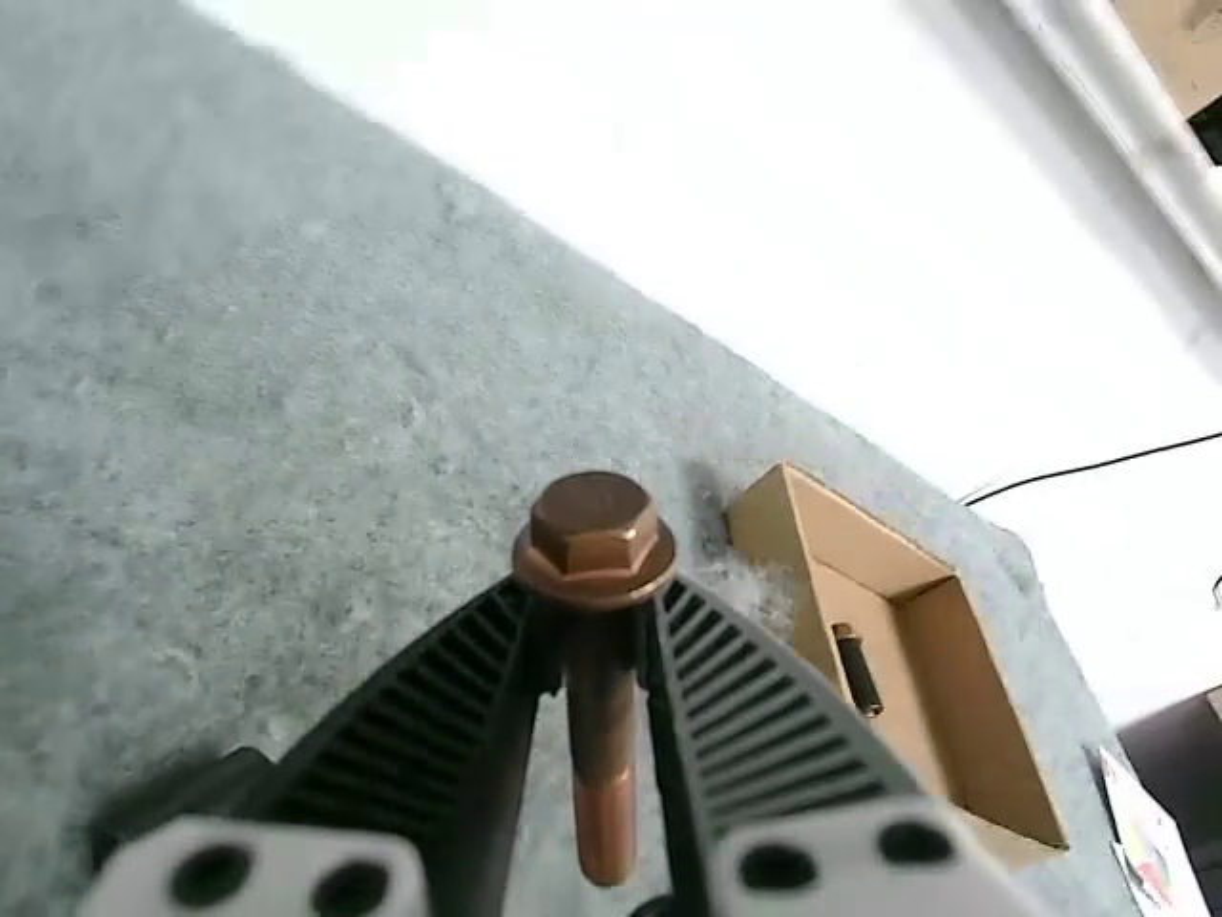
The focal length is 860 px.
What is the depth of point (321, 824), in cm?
8.3
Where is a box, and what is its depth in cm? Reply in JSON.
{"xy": [948, 717], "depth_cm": 45.3}
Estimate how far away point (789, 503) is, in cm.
40.1
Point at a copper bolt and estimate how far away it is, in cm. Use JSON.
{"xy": [596, 549], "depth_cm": 11.1}
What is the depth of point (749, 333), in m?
0.578
